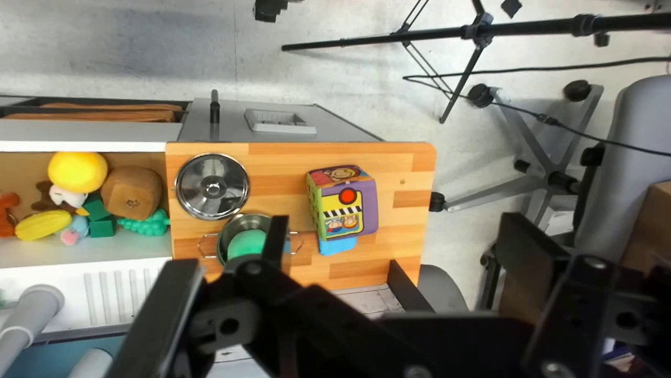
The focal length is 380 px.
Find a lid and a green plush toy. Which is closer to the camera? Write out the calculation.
Lid: pixel (213, 179), depth ≈ 52.5 cm
Green plush toy: pixel (150, 227), depth ≈ 59.3 cm
Comparison: 52.5 < 59.3
Closer to the camera: lid
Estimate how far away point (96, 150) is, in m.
0.490
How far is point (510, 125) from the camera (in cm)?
124.5
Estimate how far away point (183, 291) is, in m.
0.100
